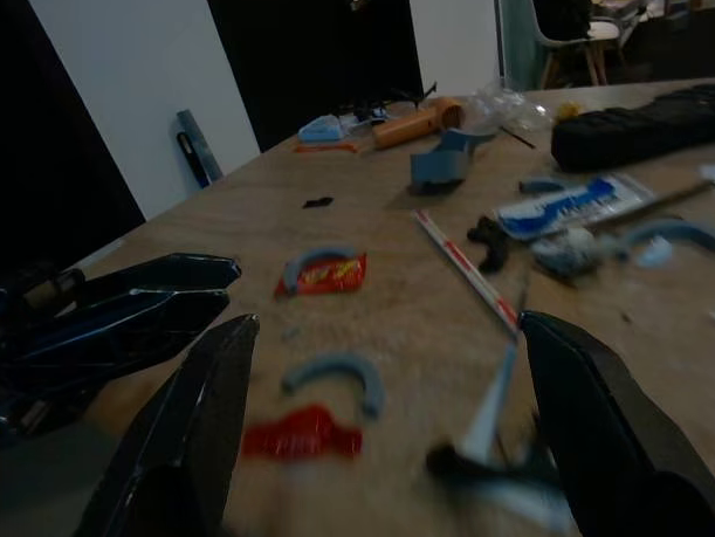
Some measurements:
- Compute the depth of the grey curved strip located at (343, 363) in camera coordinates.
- I'd estimate 0.273 metres.
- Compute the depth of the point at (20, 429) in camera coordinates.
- I'd estimate 0.166 metres.
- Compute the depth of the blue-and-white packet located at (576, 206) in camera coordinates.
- I'd estimate 0.356 metres.
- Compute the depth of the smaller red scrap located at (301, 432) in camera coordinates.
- I'd estimate 0.239 metres.
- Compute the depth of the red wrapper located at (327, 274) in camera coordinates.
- I'd estimate 0.359 metres.
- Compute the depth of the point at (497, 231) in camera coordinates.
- I'd estimate 0.353 metres.
